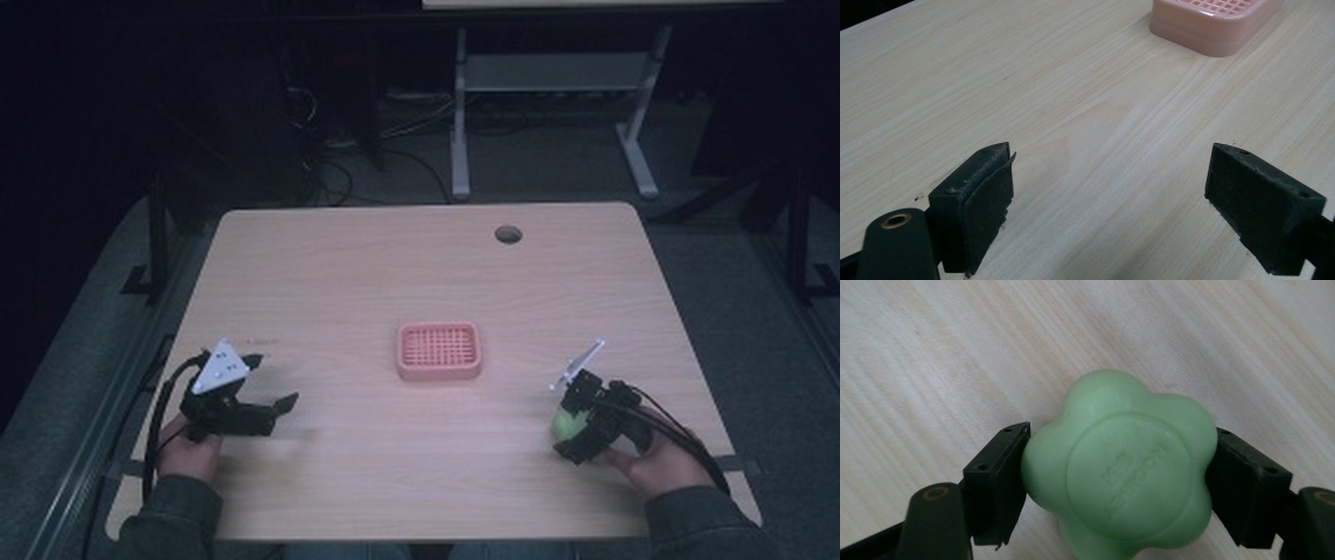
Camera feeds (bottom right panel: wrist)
- 3D dist the spot at pixel (x=961, y=306) to the green flower-shaped soap at (x=1120, y=468): 9.9 cm
- nearer to lens (the green flower-shaped soap at (x=1120, y=468) / the spot at pixel (x=1156, y=386)): the green flower-shaped soap at (x=1120, y=468)
- spatial distance the spot at pixel (x=1085, y=303) to the spot at pixel (x=922, y=360): 7.6 cm
